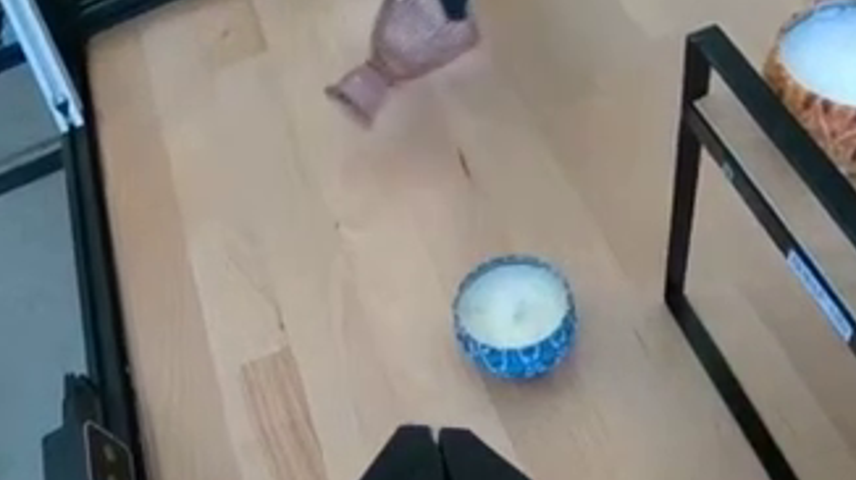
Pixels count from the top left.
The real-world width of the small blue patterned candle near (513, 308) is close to 0.06 meters.
